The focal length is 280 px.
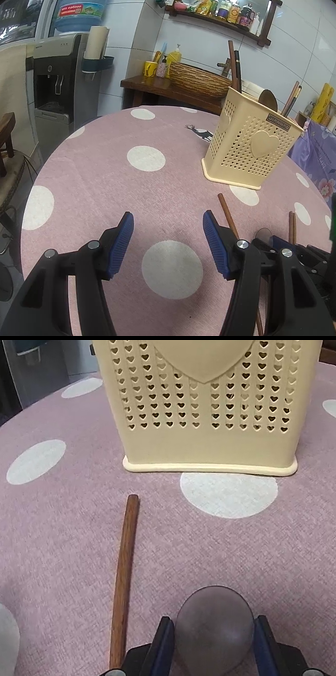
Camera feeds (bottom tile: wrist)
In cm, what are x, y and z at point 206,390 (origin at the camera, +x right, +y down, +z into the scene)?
(2.1, -7.1, 15.7)

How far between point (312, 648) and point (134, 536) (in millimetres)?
115

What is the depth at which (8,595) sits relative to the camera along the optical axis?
0.490ft

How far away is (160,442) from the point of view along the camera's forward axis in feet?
0.632

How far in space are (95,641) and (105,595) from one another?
1.02 inches

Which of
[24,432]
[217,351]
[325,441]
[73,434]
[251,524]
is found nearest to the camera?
[217,351]

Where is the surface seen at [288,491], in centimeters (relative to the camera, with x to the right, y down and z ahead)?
(8.1, -1.3, 17.6)

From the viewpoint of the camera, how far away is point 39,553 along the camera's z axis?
170mm

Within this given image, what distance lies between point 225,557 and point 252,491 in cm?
5.7

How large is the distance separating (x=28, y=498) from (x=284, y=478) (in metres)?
0.201

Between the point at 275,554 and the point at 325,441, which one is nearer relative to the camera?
the point at 275,554

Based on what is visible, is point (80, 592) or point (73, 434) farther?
point (73, 434)

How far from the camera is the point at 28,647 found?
124 mm

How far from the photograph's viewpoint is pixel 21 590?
151 millimetres

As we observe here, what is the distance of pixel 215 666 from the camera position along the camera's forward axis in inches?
4.14

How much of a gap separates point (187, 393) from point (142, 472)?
0.236ft

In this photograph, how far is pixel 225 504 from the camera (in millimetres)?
175

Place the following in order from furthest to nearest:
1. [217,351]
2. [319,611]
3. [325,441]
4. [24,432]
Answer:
1. [24,432]
2. [325,441]
3. [217,351]
4. [319,611]

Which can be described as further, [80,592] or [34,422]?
[34,422]

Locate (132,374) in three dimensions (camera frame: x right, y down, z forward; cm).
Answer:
(-2.4, -8.2, 15.6)

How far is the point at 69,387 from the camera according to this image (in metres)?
0.412

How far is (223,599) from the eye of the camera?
123 mm

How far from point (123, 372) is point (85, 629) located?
0.479ft
